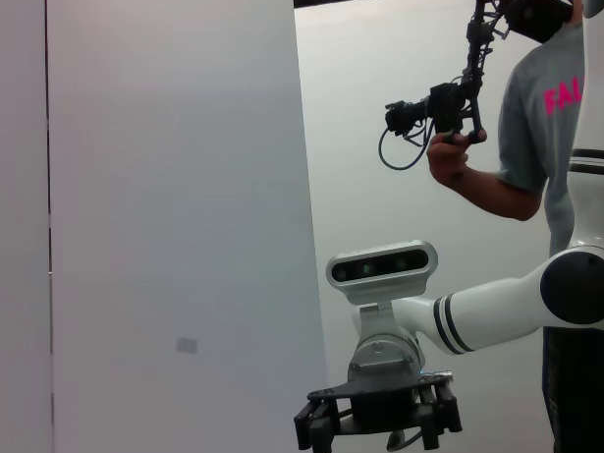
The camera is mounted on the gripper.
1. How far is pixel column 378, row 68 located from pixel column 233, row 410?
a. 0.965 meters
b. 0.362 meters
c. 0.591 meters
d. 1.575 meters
d. 1.575 meters
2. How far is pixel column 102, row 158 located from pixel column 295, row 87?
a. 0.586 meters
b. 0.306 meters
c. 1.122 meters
b. 0.306 meters
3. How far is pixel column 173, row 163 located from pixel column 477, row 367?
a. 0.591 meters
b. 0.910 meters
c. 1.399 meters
c. 1.399 meters
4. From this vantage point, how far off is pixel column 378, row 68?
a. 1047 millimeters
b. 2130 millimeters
b. 2130 millimeters
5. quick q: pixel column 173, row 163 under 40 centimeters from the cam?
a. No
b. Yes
a. No
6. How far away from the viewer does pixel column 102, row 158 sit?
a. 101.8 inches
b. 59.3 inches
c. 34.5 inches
c. 34.5 inches
